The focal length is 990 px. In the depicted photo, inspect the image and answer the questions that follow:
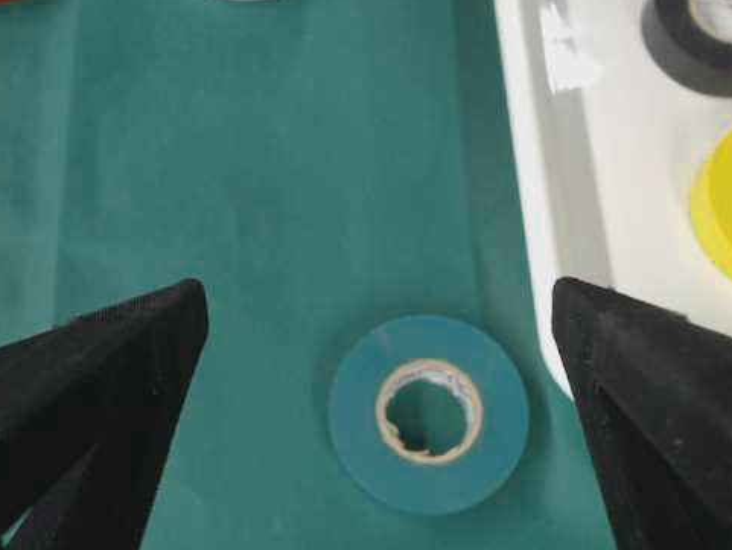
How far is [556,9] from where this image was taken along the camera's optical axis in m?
0.426

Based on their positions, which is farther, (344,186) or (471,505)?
(344,186)

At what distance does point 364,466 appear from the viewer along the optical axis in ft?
1.106

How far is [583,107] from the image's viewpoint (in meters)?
0.409

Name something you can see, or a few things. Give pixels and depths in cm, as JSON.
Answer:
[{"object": "teal roll", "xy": [429, 413], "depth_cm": 35.8}]

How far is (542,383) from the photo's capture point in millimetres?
364

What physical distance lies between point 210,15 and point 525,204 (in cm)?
16.2

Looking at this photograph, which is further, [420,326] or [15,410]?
[420,326]

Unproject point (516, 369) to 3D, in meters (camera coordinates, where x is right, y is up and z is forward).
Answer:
(0.054, -0.034, 0.352)

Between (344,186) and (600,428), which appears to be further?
(344,186)

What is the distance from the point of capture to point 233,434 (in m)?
0.355

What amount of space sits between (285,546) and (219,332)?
81mm

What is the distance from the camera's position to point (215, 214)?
1.263ft

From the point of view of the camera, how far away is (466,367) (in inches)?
13.84

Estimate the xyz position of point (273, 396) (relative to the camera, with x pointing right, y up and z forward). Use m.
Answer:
(-0.034, -0.044, 0.360)

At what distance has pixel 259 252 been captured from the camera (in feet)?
1.247

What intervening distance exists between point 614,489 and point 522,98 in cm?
25.4

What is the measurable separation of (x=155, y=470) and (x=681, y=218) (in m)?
0.301
